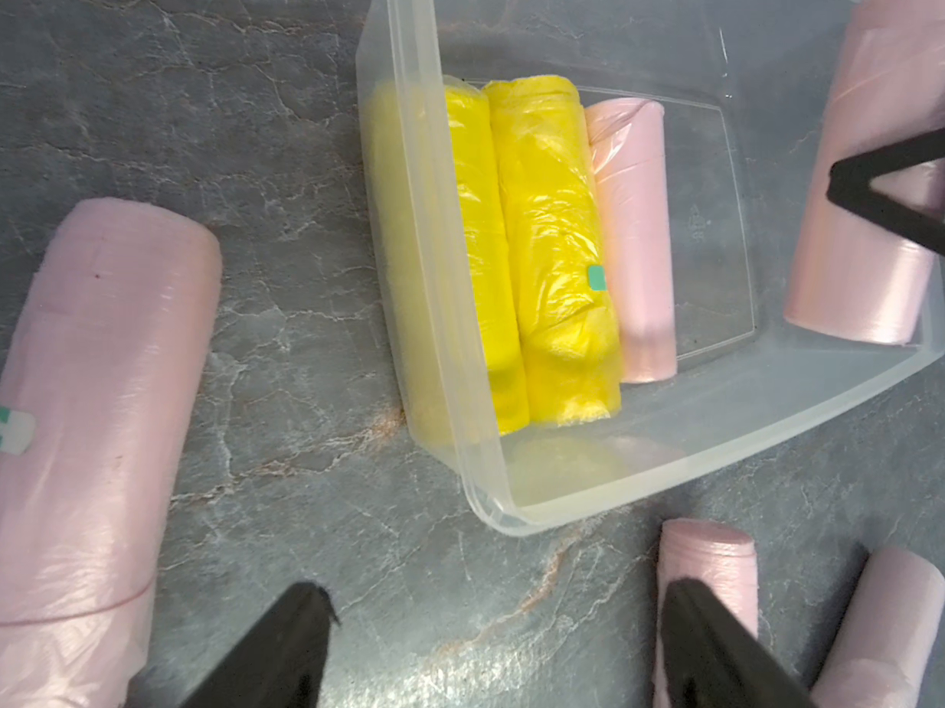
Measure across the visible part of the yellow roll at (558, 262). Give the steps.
True size ~ 13.8 cm
Opposite edges: (533, 78), (581, 421)
Size in pixels = sqrt((581 - 533)**2 + (421 - 78)**2) = 346 px
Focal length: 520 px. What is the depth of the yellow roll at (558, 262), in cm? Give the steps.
Depth = focal length * true size / size in pixels = 520 * 13.8 / 346 = 20.7 cm
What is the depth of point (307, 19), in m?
0.223
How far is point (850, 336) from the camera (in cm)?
20.6
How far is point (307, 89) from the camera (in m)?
0.221
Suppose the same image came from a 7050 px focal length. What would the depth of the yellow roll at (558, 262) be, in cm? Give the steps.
Depth = focal length * true size / size in pixels = 7050 * 13.8 / 346 = 281.2 cm
